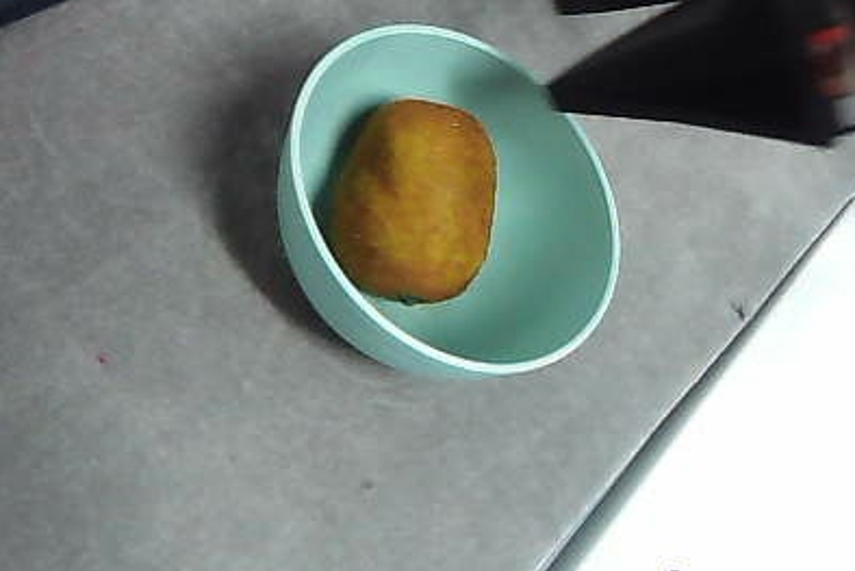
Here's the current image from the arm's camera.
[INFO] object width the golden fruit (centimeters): 5.6
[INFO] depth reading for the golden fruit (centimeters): 31.6
